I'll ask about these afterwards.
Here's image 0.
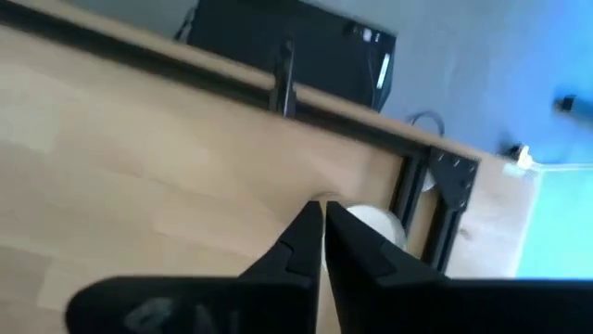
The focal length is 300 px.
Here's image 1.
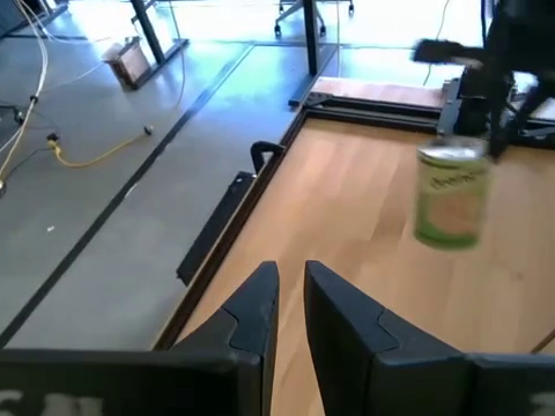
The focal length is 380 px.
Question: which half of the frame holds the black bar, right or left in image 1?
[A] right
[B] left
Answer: B

